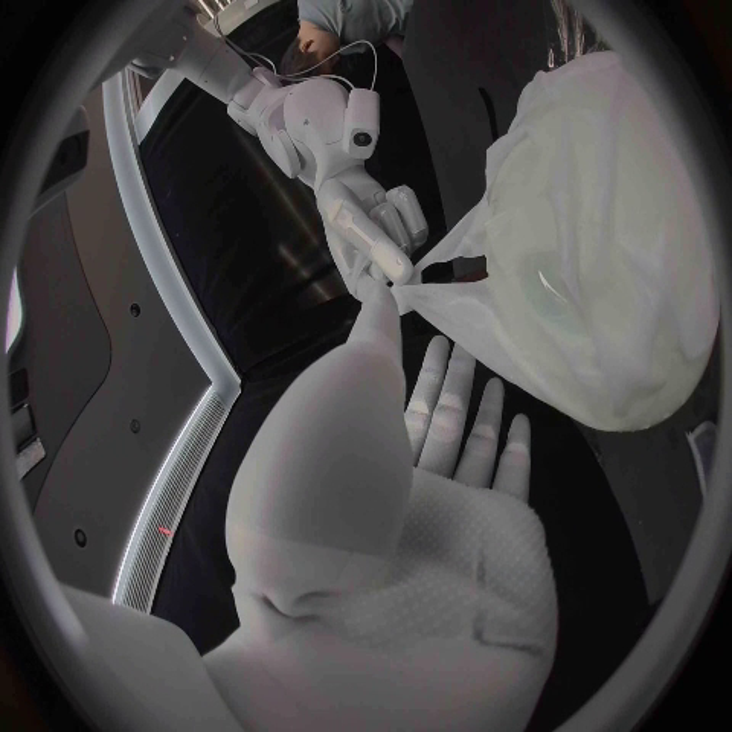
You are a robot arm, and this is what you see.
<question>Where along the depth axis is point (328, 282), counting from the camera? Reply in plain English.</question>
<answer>From where the picture was taken, point (328, 282) is about 113 cm away.</answer>
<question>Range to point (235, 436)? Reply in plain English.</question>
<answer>Along the camera's viewing axis, point (235, 436) is 110 cm out.</answer>
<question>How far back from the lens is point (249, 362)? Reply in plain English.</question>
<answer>Along the camera's viewing axis, point (249, 362) is 140 cm out.</answer>
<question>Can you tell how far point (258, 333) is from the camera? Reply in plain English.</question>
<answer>The image puts point (258, 333) at a depth of 128 cm.</answer>
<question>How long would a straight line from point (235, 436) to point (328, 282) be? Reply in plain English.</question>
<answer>The Euclidean distance from point (235, 436) to point (328, 282) measures 94 cm.</answer>
